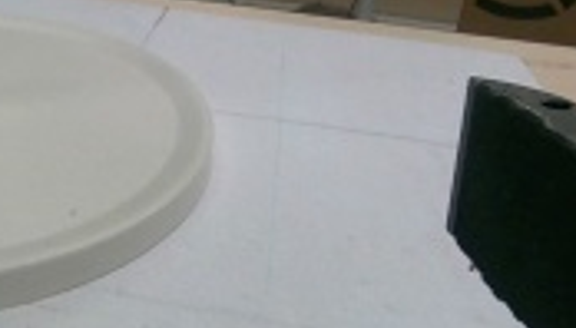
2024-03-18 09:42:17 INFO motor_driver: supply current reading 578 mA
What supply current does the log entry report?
The log entry reports a supply current of 578 mA.
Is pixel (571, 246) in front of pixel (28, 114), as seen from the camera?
Yes
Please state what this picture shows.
The picture shows part of a round, off-white, rimmed object on a pale, lined surface, with a dark gripper-like part at the right edge.
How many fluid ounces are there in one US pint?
There are 16 US fluid ounces in one US pint.
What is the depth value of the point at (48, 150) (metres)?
0.232 m
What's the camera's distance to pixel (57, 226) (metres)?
0.198 m
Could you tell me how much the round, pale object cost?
The photo cannot tell its price.
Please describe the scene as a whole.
A pale surface marked with faint lines fills most of the view, and a round, off-white object with a raised rim enters from the left. A dark, angular part, probably belonging to the gripper, occupies the right side. Light brown edging and some indistinct items, including a brown one with a dark marking, appear along the top.
